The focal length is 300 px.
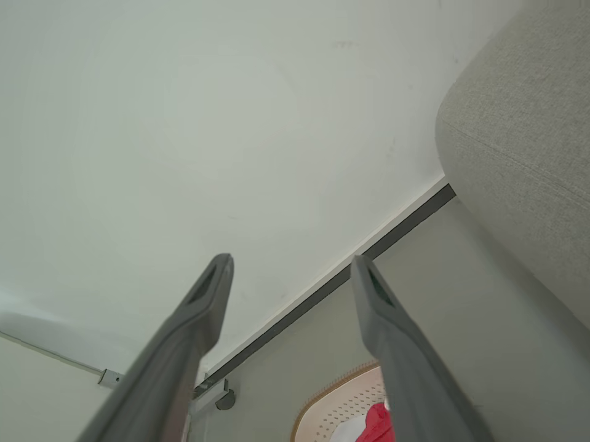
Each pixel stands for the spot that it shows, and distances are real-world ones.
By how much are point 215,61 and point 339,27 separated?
230 millimetres

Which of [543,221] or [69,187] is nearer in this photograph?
[543,221]

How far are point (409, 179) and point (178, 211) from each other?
1.794 feet

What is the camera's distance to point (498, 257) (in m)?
0.56

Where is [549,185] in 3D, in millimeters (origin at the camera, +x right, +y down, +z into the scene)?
(197, -28, 229)

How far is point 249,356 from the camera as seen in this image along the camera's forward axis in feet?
3.28

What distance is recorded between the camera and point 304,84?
594 mm

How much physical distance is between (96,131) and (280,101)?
0.38 meters

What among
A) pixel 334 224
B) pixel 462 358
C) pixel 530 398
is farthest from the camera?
pixel 334 224

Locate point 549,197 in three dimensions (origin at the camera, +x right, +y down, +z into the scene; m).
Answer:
(0.197, -0.019, 0.229)

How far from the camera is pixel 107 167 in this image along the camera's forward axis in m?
0.66

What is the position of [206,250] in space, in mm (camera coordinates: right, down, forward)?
(-233, 78, 781)

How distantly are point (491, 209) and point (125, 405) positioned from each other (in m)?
0.37

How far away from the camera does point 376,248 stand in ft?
2.60

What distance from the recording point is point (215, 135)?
63.6cm

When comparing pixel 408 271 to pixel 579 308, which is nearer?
pixel 579 308

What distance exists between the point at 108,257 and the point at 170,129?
399 mm

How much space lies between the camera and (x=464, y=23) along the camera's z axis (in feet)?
1.80

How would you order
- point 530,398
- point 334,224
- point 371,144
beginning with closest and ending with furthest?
1. point 530,398
2. point 371,144
3. point 334,224

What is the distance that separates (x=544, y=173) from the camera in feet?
0.77

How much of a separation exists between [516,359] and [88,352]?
1.20 m

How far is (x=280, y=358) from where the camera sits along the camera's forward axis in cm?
87.7

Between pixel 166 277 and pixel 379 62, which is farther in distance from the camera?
pixel 166 277
